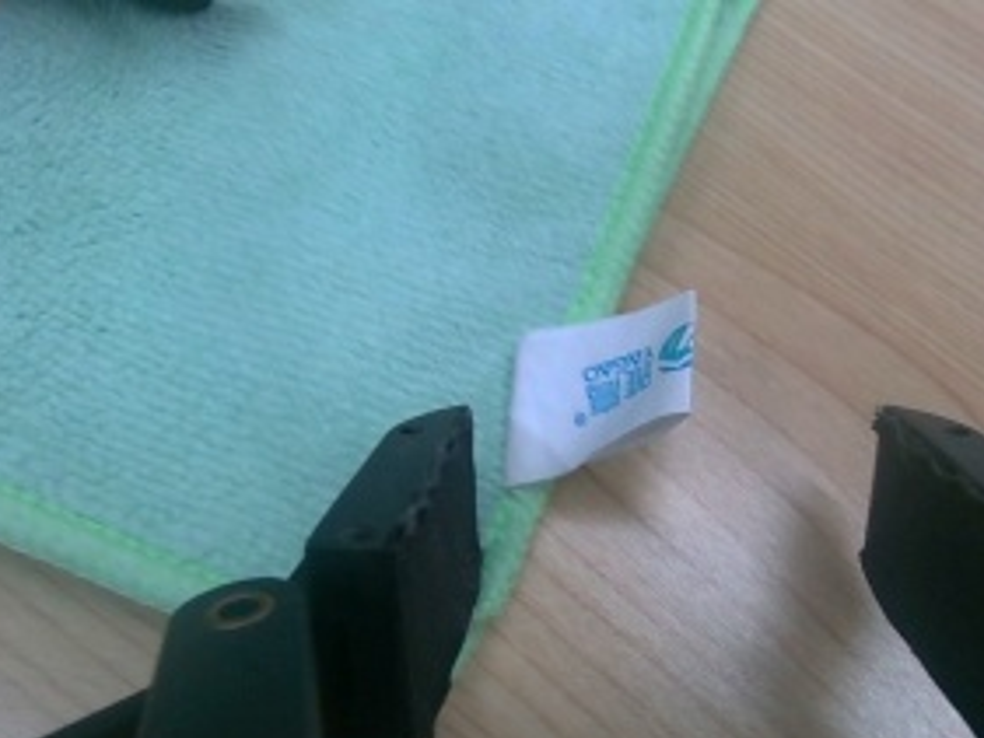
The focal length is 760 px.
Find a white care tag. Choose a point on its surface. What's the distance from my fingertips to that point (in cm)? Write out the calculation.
Where the fingertips would meet: pixel (668, 463), depth ≈ 11.2 cm
White care tag: pixel (600, 389), depth ≈ 10.1 cm
Forward = object depth − fingertip depth = 10.1 − 11.2 = -1.1 cm
Right of the fingertips ≈ -1.0 cm
Down from the fingertips ≈ -1.0 cm
Straight-line distance = √(forward² + right² + down²) = √((-1.1)² + (-1.0)² + (-1.0)²) = 1.8 cm
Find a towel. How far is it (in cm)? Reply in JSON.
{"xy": [239, 215], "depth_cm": 11.7}
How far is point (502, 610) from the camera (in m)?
0.11
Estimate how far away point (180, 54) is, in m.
0.13
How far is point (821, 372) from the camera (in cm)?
12.7
